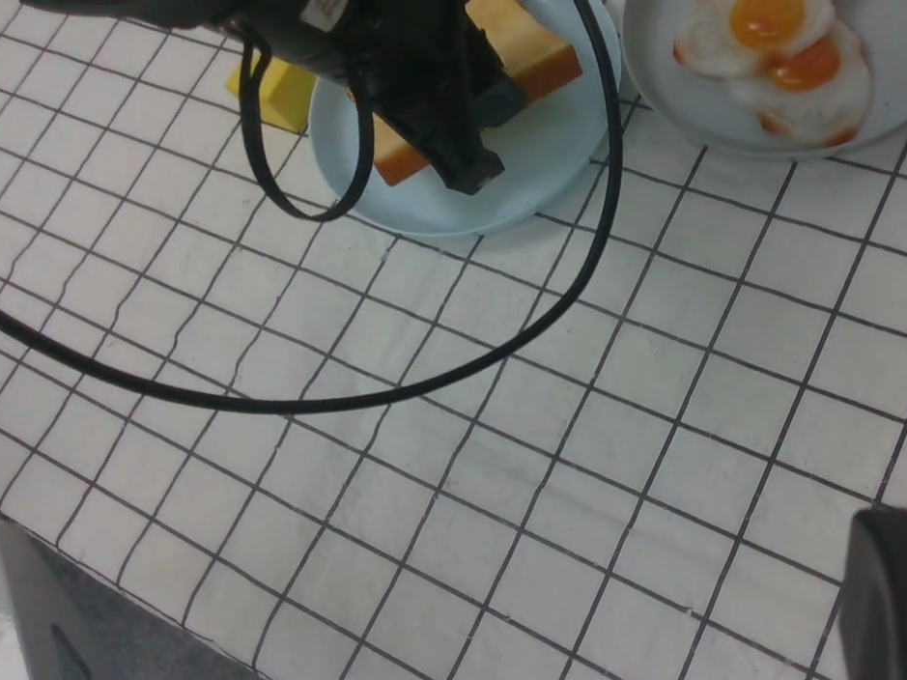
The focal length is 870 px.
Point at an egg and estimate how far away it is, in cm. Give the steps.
Location: (734, 32)
Endpoints: (674, 39), (818, 39)
Apparent span = 818 - 674 = 144 px
Physical span ~ 7.9 cm
Depth = focal length * physical span / apparent span = 870 * 7.9 / 144 = 47.7 cm
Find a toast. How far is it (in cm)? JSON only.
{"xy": [537, 54], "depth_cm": 45.3}
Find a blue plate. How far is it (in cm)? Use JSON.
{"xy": [546, 143], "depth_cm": 49.5}
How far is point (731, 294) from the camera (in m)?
0.44
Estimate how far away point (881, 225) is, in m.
0.43
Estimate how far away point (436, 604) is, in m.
0.42
